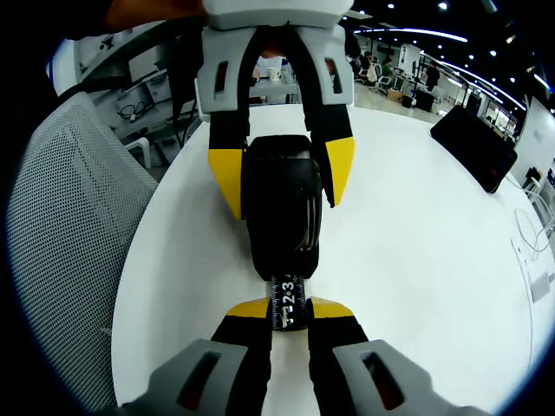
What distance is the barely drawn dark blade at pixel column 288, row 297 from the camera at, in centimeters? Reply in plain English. From where the picture was taken, the barely drawn dark blade at pixel column 288, row 297 is about 11.5 centimeters away.
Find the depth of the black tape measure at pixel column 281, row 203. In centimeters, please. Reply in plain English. The camera sees the black tape measure at pixel column 281, row 203 at a depth of 9.3 centimeters.
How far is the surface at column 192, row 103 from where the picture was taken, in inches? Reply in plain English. The range from the camera to the surface at column 192, row 103 is 30.0 inches.
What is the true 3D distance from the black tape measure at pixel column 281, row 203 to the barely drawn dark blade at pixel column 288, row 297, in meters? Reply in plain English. The distance from the black tape measure at pixel column 281, row 203 to the barely drawn dark blade at pixel column 288, row 297 is 0.066 meters.
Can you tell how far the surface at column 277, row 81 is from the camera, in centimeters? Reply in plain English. The surface at column 277, row 81 is at a depth of 81.7 centimeters.
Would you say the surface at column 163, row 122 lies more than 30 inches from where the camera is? Yes
